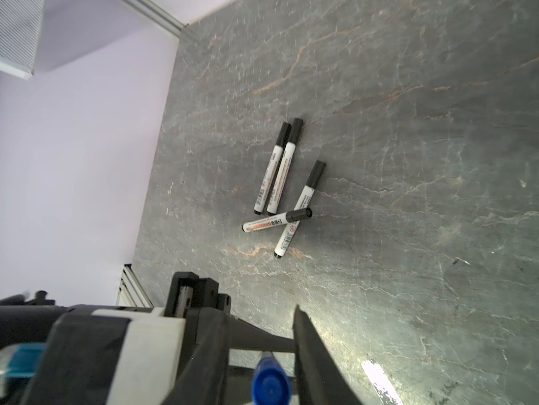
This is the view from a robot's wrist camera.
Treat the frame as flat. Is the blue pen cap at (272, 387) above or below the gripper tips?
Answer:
In the frame, the blue pen cap at (272, 387) is below the gripper tips.
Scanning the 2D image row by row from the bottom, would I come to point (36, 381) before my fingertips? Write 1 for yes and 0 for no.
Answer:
1.
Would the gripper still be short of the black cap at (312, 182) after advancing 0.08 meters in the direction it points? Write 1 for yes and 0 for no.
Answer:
1
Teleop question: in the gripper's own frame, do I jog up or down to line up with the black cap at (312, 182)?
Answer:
It's down in the gripper's frame.
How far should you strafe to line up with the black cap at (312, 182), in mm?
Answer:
It's 69 millimeters to the right.
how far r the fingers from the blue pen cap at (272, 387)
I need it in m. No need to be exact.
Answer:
I estimate 0.02 meters.
